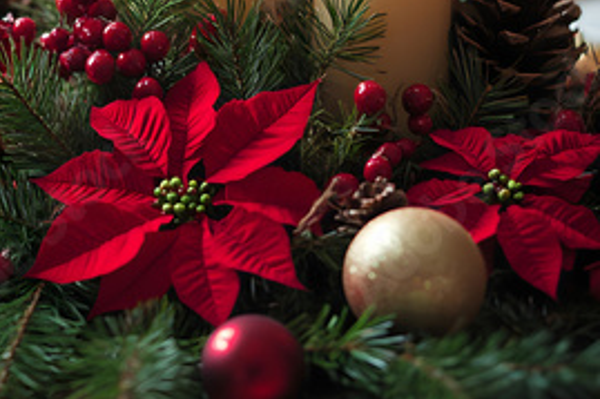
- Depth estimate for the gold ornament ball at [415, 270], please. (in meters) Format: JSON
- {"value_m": 0.797}
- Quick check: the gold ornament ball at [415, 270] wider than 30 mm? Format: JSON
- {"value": true}
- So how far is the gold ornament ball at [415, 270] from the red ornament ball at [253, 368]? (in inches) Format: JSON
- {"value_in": 2.9}
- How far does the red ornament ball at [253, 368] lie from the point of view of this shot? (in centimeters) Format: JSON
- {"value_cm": 78.6}
